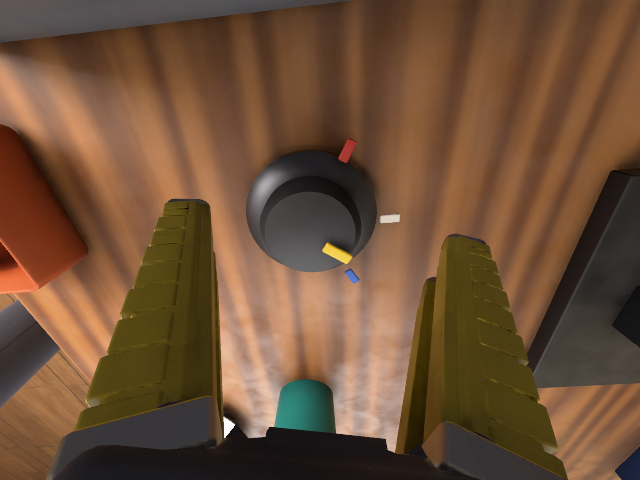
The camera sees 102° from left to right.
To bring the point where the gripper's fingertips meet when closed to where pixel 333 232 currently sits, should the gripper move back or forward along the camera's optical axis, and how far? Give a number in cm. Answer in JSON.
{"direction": "forward", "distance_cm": 6.5}

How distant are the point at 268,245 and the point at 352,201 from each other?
8.0cm

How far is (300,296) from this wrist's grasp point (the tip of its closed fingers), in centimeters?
17.1

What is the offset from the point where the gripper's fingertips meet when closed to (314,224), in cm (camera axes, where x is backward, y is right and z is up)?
(-6.1, -0.7, 1.8)

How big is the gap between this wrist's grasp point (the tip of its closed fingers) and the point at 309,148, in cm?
11.5

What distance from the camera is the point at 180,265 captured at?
0.087 meters

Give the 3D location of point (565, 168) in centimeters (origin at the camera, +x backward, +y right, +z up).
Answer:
(-23.1, 21.9, 6.4)

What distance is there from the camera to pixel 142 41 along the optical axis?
0.187 m

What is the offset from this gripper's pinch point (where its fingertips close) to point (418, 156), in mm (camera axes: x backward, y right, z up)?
(-80, 83, 79)

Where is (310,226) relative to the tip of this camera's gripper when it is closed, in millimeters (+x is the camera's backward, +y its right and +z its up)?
(-62, -10, 16)

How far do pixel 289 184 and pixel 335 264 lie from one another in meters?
0.080

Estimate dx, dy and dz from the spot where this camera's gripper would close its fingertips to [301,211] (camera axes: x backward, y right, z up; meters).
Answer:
(-0.057, -0.017, 0.028)

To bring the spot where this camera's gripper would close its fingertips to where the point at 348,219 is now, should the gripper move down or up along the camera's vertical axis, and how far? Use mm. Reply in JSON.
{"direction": "up", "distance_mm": 22}

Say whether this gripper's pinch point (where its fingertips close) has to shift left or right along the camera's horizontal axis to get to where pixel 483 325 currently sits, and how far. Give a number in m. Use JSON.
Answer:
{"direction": "right", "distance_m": 0.049}

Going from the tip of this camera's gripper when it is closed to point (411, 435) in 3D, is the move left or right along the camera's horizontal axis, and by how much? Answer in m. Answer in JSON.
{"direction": "right", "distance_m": 0.026}

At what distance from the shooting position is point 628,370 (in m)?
0.339

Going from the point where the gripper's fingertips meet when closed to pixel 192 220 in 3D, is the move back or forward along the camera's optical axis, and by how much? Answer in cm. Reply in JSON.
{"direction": "back", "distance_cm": 3.4}

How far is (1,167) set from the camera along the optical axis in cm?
20.2

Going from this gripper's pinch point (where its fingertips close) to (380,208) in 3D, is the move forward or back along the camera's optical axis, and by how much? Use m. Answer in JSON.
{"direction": "forward", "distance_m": 0.103}

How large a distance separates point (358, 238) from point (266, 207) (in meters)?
0.082
